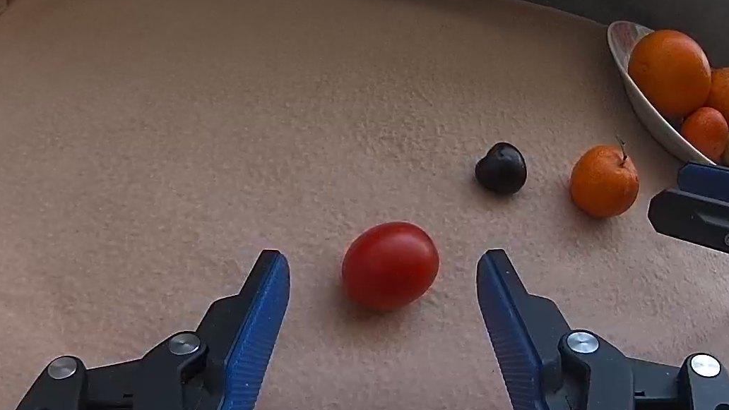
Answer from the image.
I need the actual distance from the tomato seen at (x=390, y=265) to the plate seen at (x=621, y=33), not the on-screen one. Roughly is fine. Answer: 297 mm
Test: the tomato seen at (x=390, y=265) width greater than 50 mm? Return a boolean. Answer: false
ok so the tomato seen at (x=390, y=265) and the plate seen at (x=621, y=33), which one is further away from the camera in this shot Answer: the plate
